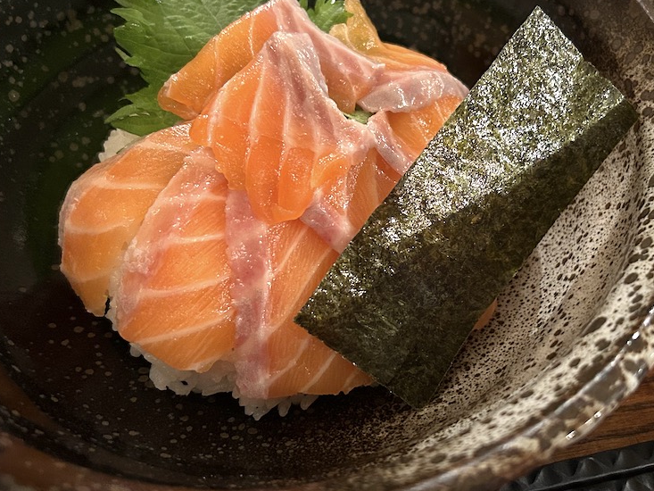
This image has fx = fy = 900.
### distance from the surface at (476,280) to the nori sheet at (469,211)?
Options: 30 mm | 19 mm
19 mm

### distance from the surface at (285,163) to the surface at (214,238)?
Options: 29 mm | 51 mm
29 mm

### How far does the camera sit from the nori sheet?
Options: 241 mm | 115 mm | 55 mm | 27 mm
241 mm

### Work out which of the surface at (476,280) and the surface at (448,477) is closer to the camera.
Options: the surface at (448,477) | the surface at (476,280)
the surface at (448,477)

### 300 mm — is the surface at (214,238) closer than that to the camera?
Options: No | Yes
Yes

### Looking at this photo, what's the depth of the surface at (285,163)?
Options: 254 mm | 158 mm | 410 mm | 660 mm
254 mm

